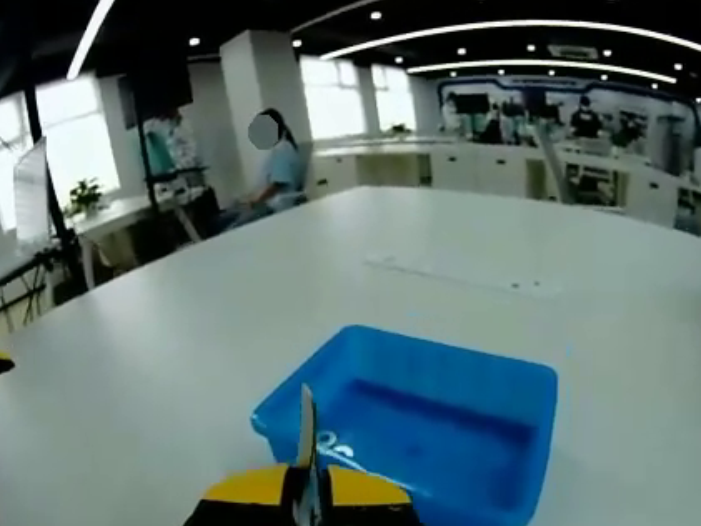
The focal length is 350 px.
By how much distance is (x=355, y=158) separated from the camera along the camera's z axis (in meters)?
3.158

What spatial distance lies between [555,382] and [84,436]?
0.384 metres

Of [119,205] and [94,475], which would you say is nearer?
[94,475]

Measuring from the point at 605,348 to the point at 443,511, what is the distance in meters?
0.262

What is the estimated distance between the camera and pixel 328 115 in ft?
16.543

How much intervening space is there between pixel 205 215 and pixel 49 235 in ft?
6.191

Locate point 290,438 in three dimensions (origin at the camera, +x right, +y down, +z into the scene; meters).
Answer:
(-0.032, 0.098, 0.177)

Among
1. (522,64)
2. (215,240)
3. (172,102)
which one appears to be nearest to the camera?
(215,240)

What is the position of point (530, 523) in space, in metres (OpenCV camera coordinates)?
(0.115, 0.149, 0.146)

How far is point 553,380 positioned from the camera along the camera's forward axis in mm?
191

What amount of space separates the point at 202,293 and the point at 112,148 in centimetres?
408.4

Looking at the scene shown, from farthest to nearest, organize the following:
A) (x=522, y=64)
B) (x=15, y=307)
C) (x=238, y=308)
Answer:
(x=522, y=64) → (x=15, y=307) → (x=238, y=308)

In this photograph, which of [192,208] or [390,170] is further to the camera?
[390,170]

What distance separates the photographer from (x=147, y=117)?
4.648 feet

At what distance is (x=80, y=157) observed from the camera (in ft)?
10.044

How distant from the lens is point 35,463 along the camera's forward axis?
0.181m

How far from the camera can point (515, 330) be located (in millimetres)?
336

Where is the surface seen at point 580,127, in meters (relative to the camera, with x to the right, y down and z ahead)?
(3.221, -1.919, 3.855)

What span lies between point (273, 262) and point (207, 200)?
2.022 metres

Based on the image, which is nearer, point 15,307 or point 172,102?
point 172,102

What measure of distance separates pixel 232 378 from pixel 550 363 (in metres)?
0.300

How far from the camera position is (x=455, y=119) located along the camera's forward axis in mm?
5019

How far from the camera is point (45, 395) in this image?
10.77 inches
